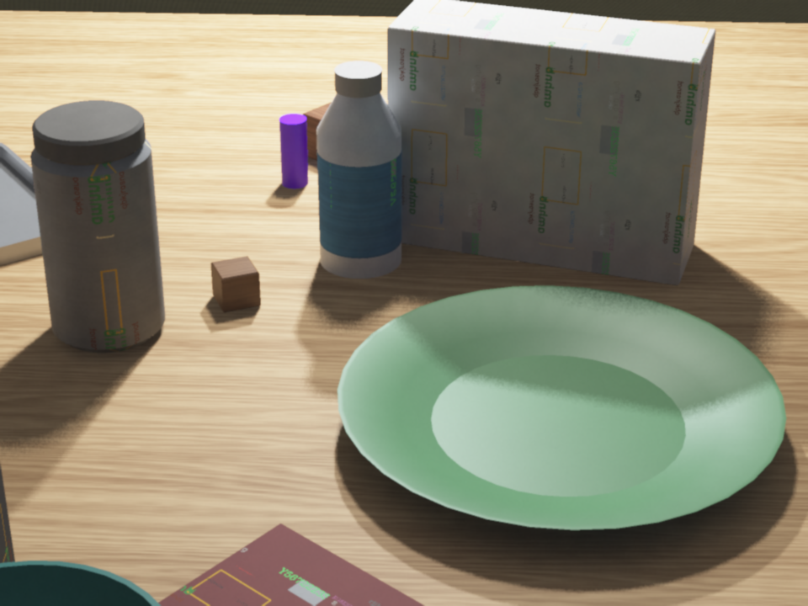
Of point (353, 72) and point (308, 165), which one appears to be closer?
point (353, 72)

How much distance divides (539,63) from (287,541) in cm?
37.6

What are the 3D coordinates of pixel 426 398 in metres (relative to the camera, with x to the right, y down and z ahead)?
(0.013, 0.055, 0.919)

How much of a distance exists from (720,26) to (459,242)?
51.3 cm

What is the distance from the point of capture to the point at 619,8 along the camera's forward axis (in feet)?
11.994

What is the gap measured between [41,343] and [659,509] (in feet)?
1.309

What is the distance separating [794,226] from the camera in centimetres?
112.1

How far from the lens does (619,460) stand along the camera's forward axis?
0.869m

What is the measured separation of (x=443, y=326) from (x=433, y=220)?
0.132 m

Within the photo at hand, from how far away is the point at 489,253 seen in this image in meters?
1.079

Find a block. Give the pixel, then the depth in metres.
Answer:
(236, 284), 1.008 metres

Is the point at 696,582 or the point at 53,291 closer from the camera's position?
the point at 696,582

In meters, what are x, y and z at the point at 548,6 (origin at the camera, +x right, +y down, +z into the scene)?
(0.330, -0.678, 3.673)

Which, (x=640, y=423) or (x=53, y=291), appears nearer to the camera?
(x=640, y=423)

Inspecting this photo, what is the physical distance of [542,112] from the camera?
101.8 centimetres

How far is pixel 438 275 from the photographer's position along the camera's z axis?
1.059 meters

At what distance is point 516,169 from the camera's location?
1043 mm

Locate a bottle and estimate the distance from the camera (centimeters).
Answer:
[359,177], 101.9 centimeters

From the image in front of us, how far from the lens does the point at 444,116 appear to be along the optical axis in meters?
1.041
